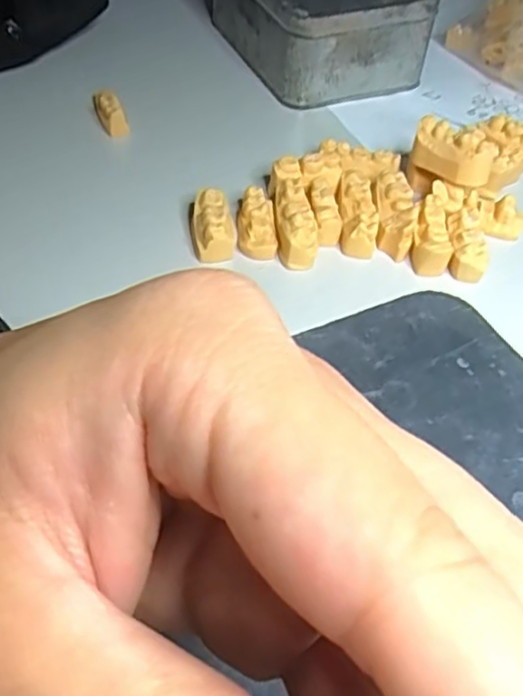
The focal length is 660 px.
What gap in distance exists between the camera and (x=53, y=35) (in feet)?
1.231

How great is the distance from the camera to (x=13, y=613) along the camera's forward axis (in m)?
0.079

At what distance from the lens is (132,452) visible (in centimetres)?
8.2

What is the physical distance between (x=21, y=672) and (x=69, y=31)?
1.283 feet

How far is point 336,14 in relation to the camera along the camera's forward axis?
333 millimetres

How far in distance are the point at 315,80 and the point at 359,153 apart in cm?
6.2

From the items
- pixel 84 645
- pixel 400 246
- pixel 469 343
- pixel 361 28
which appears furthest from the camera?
pixel 361 28

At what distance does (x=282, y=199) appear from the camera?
296 mm

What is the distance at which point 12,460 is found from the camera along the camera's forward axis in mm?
84

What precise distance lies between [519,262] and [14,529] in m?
0.270

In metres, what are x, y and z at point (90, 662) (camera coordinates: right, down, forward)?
(-0.021, 0.038, 0.078)

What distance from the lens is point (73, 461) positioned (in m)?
0.084

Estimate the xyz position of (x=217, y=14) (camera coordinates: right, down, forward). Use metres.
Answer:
(-0.028, -0.210, 0.414)

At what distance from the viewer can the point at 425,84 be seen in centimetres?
39.3

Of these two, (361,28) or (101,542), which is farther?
(361,28)

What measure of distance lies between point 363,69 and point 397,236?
13.3 centimetres

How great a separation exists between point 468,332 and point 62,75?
29.8cm

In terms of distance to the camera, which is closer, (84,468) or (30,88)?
(84,468)

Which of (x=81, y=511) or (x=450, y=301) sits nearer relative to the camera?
(x=81, y=511)

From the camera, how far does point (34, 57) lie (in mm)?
375

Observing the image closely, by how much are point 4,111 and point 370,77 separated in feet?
0.715

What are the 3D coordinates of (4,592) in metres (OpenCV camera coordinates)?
(-0.032, 0.030, 0.081)

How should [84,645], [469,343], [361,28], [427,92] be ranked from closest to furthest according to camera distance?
[84,645] → [469,343] → [361,28] → [427,92]
